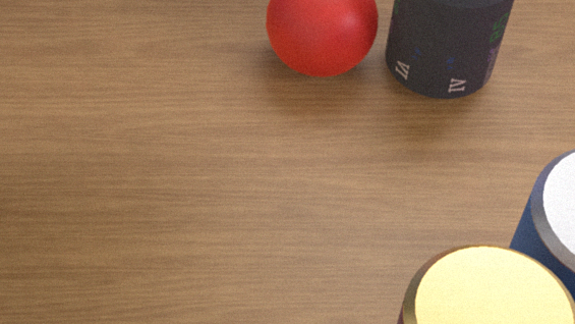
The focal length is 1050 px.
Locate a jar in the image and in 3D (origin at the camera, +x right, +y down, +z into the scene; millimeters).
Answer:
[452,8], at (85, -79, 547)

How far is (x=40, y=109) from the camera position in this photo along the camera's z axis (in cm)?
59.1

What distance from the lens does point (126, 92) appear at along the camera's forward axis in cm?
60.2

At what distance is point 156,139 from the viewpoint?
22.91 inches

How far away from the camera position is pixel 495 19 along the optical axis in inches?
22.04

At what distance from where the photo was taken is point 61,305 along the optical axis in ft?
1.691

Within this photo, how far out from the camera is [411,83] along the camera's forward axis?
601 millimetres

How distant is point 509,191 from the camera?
57.2 cm
